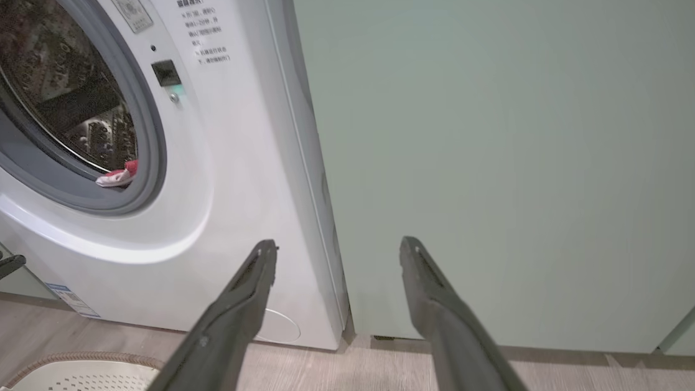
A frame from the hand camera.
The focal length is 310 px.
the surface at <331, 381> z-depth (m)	0.496
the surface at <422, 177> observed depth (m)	0.290
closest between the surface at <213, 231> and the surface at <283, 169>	surface at <283, 169>
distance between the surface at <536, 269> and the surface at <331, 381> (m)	0.364
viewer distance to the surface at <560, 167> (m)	0.266
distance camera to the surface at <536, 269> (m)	0.340
